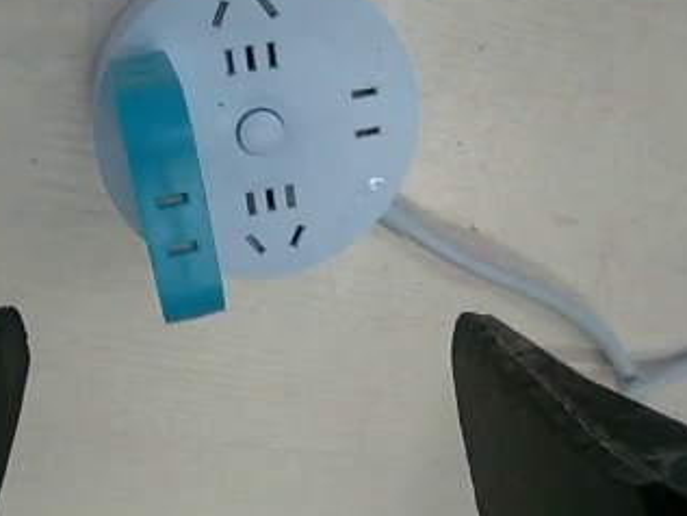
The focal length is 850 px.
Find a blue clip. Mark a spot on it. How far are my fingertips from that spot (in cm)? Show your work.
Where the fingertips would meet: at (236, 331), depth ≈ 14.9 cm
Blue clip: at (150, 107), depth ≈ 19.8 cm
Ahead = object depth − fingertip depth = 19.8 − 14.9 = 4.9 cm
Right of the fingertips ≈ -2.2 cm
Down from the fingertips ≈ -4.7 cm
Distance = √(ahead² + right² + down²) = √(4.9² + (-2.2)² + (-4.7)²) = 7.1 cm
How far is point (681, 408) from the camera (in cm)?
37.5
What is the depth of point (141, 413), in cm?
32.8
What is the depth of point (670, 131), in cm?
31.7
